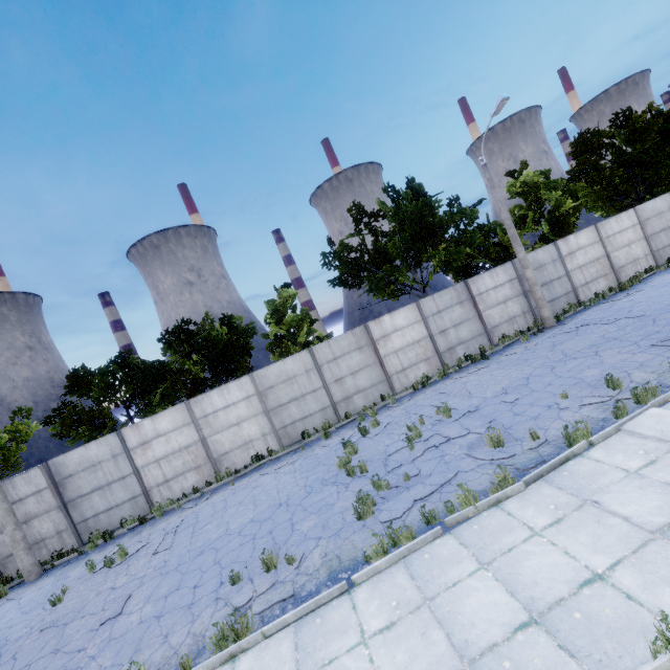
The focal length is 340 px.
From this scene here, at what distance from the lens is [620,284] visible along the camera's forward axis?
17375mm

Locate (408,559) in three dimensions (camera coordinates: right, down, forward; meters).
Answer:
(1.26, 3.84, 5.73)

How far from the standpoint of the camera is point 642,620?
11.7 ft

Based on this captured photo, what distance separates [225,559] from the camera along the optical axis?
815 centimetres

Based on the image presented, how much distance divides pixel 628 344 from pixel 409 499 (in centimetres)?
892

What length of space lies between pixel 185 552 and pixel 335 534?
16.4 ft

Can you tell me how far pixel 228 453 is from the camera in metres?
14.7

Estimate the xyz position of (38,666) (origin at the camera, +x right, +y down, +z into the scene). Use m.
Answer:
(-6.31, 7.04, 7.12)

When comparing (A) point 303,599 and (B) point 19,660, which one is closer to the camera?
(A) point 303,599

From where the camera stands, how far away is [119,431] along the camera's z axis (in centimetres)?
1397

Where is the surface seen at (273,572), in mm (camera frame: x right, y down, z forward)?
(-1261, 4883, 6898)

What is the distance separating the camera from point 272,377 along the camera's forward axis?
15.1 metres

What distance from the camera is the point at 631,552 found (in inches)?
169

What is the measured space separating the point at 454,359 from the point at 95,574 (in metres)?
16.0

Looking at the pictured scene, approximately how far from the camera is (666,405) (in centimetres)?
688

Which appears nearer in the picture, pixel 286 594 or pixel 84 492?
pixel 286 594

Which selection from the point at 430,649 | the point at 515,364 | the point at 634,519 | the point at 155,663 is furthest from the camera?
the point at 515,364

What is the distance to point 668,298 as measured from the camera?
13.3m

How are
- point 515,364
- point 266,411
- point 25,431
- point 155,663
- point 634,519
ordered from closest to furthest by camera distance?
point 634,519 < point 155,663 < point 515,364 < point 266,411 < point 25,431

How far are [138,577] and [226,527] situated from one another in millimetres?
2459

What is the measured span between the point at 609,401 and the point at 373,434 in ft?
22.5

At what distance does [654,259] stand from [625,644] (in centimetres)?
2331

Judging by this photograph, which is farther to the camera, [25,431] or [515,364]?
[25,431]
